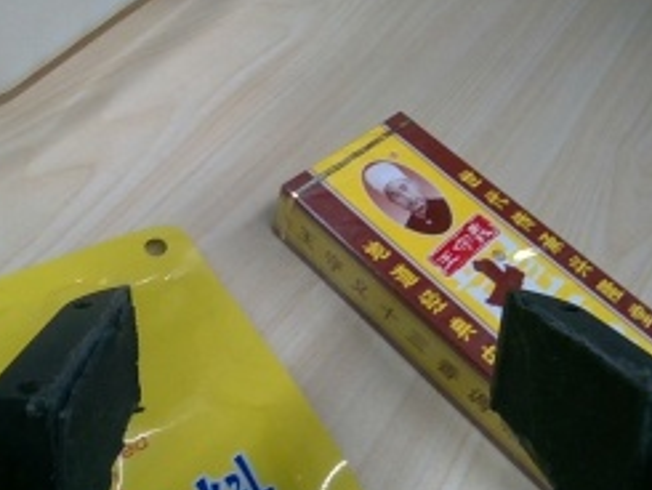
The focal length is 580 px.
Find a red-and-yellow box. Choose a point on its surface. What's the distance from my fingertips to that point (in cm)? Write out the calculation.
Where the fingertips would meet: pixel (315, 328), depth ≈ 11.4 cm
Red-and-yellow box: pixel (397, 219), depth ≈ 17.7 cm
Forward = object depth − fingertip depth = 17.7 − 11.4 = 6.3 cm
Right of the fingertips ≈ 3.1 cm
Down from the fingertips ≈ -2.9 cm
Total distance = √(forward² + right² + down²) = √(6.3² + 3.1² + (-2.9)²) = 7.6 cm
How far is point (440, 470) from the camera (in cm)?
16.4
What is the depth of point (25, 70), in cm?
20.7
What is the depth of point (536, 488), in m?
0.16
